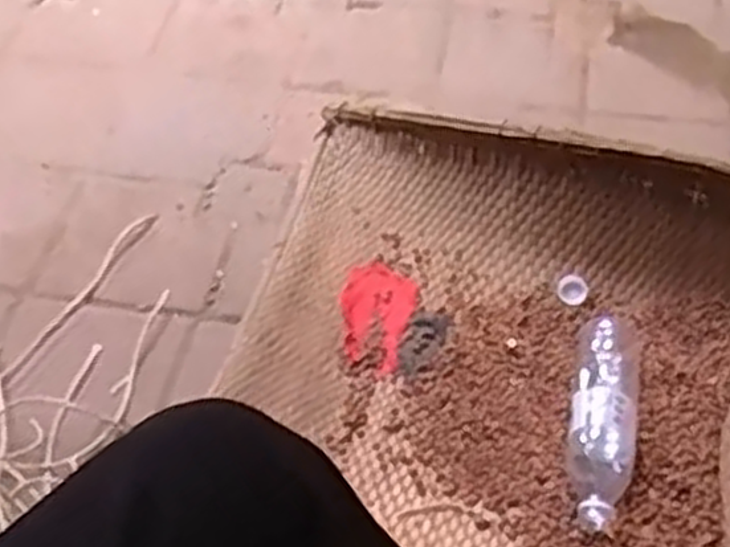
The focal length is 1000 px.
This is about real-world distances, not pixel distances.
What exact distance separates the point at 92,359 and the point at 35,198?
270 millimetres

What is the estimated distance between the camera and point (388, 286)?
3.689 feet

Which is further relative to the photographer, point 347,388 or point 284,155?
point 284,155

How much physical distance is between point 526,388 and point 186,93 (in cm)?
66.7

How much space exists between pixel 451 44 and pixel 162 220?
0.513m

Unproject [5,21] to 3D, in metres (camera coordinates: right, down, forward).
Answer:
(-0.516, -0.364, 1.496)

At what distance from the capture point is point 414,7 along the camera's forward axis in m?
1.540

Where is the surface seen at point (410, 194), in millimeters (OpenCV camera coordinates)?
(54, -95, 1193)

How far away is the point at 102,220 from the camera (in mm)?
1239

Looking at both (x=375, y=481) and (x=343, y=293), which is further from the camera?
(x=343, y=293)

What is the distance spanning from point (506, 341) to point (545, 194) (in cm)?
18.3

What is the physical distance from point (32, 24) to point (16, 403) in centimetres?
71.2

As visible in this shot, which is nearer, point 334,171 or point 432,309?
point 432,309

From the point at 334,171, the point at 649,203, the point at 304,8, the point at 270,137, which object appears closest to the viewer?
the point at 649,203

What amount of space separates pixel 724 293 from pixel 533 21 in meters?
0.620

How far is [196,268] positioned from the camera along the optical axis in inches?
46.42

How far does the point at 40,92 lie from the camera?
4.606 feet

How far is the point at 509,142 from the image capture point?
3.725 feet

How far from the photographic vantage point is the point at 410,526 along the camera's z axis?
36.63 inches

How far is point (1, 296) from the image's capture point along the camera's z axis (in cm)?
116.4

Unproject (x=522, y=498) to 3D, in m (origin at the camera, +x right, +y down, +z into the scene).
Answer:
(0.150, 0.215, 0.947)

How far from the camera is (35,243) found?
120.7 cm

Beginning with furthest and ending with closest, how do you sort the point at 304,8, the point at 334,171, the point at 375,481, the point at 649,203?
the point at 304,8 → the point at 334,171 → the point at 649,203 → the point at 375,481
